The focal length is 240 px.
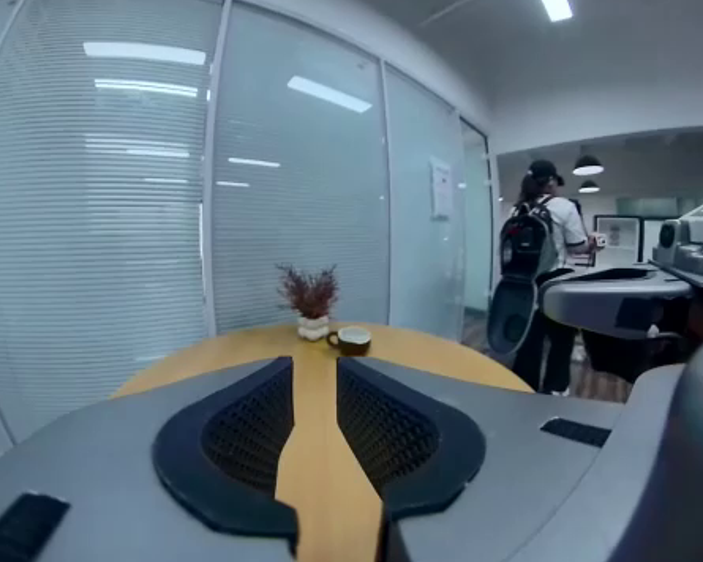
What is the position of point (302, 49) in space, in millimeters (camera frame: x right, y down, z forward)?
(-208, -1204, 876)

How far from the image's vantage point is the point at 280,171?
945mm

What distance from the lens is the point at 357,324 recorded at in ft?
3.310

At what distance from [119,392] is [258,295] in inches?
25.59

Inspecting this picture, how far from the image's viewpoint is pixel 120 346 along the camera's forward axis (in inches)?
25.41

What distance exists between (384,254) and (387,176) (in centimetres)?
49.0

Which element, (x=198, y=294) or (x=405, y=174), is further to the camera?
(x=405, y=174)

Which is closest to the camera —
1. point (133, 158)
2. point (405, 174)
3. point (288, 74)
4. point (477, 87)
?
point (133, 158)

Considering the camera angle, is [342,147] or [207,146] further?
[342,147]

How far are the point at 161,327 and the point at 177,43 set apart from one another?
1.198 metres

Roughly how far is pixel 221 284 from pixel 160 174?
498mm

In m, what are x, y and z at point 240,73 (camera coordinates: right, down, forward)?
(-0.456, -0.905, 0.723)

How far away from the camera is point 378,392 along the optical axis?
82mm

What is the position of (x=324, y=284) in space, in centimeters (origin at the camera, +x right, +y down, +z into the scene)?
(-8.7, 1.4, 78.6)

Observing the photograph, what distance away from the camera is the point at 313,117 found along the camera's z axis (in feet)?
3.273

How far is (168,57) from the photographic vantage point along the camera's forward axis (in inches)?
20.10

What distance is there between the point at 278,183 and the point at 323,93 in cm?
58.1

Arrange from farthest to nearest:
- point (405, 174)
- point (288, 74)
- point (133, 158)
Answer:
point (405, 174)
point (288, 74)
point (133, 158)

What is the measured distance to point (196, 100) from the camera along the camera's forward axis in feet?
2.112

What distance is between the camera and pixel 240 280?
92.2cm

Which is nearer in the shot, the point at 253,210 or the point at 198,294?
the point at 198,294

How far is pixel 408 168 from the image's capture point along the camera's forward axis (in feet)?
4.938

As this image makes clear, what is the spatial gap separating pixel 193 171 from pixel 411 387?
3.242 ft
